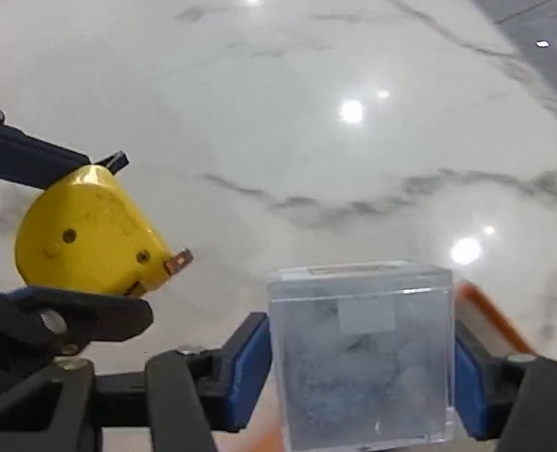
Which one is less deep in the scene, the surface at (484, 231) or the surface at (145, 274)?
surface at (145, 274)
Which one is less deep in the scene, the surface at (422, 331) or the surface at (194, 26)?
surface at (422, 331)
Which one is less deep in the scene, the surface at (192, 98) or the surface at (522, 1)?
surface at (192, 98)
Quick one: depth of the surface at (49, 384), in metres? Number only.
0.085
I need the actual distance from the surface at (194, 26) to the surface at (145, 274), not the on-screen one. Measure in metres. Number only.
0.311
